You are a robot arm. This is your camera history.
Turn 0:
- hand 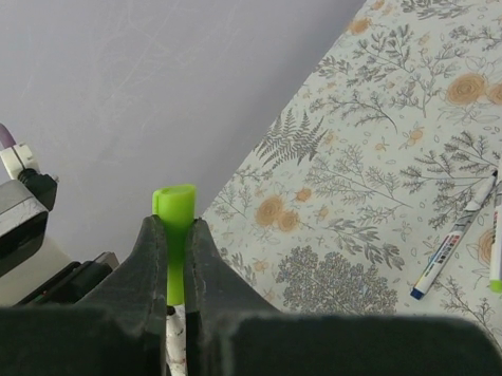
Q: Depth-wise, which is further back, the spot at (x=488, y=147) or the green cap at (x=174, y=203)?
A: The spot at (x=488, y=147).
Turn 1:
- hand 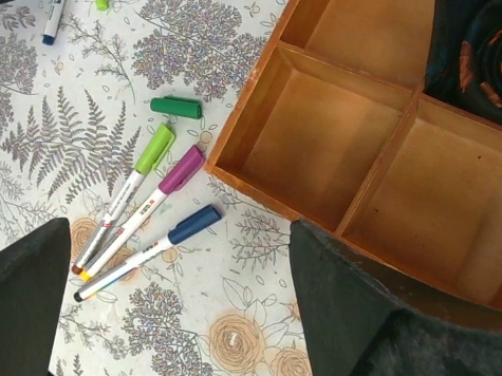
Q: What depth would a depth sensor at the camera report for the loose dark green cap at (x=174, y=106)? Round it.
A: About 13 inches.
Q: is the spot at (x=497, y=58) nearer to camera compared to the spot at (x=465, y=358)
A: Nope.
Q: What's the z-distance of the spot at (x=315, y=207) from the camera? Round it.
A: About 12 inches.
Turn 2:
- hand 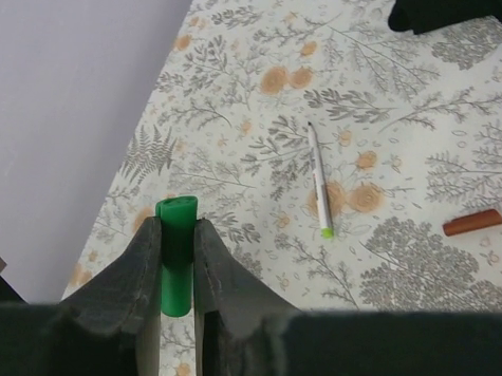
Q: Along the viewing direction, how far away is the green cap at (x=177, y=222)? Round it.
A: About 5 inches.
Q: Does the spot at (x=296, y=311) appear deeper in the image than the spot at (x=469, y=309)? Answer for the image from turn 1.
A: Yep.
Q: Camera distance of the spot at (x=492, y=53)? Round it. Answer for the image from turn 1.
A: About 9 inches.
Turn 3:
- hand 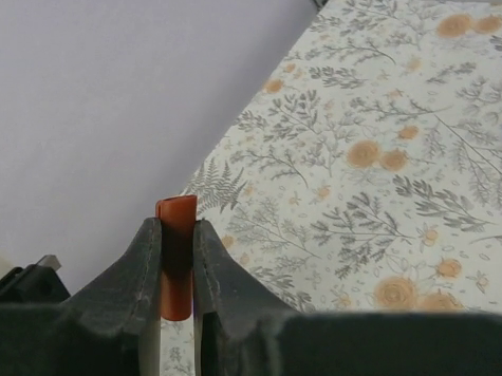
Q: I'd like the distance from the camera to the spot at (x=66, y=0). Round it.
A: About 23 inches.
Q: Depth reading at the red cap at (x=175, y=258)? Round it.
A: About 5 inches.
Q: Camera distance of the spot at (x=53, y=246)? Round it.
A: About 27 inches.
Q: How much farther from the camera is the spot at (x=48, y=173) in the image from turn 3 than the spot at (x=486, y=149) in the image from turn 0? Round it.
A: 7 inches.
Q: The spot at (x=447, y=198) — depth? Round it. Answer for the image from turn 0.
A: About 18 inches.
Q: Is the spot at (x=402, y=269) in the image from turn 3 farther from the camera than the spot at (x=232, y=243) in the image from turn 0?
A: Nope.
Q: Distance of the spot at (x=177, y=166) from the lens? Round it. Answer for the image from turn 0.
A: About 28 inches.
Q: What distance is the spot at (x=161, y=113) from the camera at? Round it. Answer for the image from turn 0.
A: About 27 inches.
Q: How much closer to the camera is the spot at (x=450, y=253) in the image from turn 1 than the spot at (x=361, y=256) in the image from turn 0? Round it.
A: 9 inches.
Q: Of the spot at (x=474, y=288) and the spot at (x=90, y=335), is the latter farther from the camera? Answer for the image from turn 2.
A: Nope.
